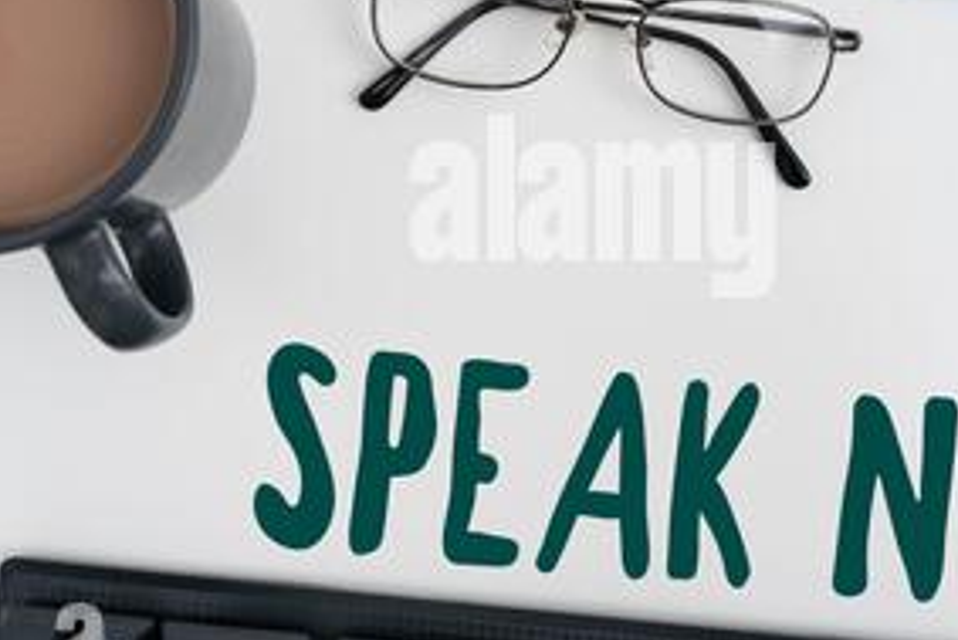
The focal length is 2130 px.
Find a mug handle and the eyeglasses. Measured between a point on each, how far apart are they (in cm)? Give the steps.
Mug handle: pixel (126, 275), depth ~ 46.1 cm
Eyeglasses: pixel (543, 22), depth ~ 55.1 cm
Gap across the image ~ 10.9 cm
Depth gap = 55.1 - 46.1 = 9.0 cm
Straight-line distance = sqrt(gap across the image**2 + depth gap**2) = sqrt(10.9**2 + 9.0**2) = 14.1 cm
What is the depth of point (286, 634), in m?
0.519
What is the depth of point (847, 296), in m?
0.550
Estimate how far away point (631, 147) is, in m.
0.551
